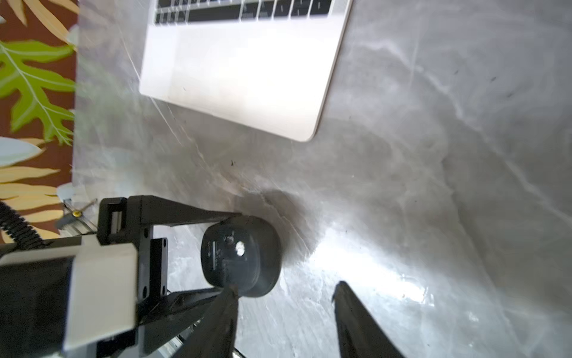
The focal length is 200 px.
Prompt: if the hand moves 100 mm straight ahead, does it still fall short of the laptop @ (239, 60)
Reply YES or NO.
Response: YES

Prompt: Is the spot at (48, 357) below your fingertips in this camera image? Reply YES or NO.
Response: YES.

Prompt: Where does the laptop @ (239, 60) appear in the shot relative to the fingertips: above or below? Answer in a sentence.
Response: In the shot, the laptop @ (239, 60) is above the fingertips.

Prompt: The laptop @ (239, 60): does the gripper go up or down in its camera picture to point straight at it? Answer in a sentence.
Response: Camera frame says up.

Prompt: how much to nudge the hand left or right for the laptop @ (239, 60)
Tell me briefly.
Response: Looks like 49 mm to the left.

